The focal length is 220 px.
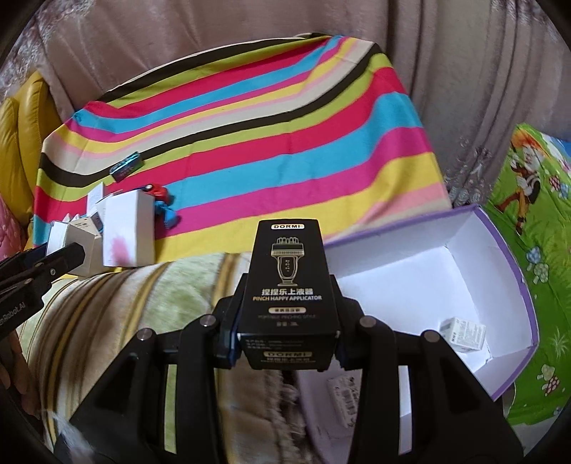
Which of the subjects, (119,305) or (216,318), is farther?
(119,305)

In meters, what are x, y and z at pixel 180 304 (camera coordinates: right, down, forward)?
(-0.079, 0.060, 0.140)

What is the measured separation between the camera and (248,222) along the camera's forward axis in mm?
255

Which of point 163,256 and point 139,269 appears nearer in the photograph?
point 139,269

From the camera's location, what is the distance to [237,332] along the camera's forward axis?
0.236ft

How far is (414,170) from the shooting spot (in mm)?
250

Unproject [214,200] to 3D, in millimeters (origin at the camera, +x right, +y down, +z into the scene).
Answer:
(-99, -30, 281)

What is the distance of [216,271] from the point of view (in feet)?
0.588

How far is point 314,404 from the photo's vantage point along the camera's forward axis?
0.640 ft

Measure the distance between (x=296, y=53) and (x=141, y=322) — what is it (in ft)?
2.297

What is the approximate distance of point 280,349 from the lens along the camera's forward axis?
0.242 ft

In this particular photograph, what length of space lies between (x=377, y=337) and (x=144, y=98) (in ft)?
2.633

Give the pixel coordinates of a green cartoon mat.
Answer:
[535,214]

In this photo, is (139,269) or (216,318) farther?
(139,269)

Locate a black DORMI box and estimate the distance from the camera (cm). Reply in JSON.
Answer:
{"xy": [288, 286], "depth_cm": 8.9}

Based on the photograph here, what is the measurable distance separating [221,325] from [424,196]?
0.276 m

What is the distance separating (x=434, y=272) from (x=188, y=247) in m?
0.368

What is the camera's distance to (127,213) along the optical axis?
20.2 cm

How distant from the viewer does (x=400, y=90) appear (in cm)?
26.9
